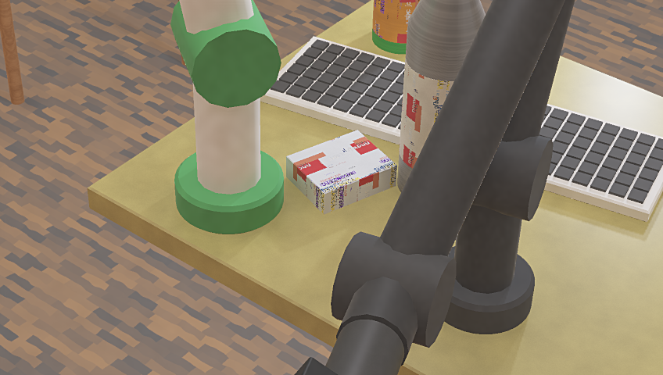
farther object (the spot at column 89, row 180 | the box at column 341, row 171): spot at column 89, row 180
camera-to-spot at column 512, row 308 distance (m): 1.17
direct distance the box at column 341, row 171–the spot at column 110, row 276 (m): 1.17
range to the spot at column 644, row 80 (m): 2.94
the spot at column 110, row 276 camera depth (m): 2.40
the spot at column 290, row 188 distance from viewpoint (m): 1.34
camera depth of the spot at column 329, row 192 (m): 1.30
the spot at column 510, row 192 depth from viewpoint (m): 1.09
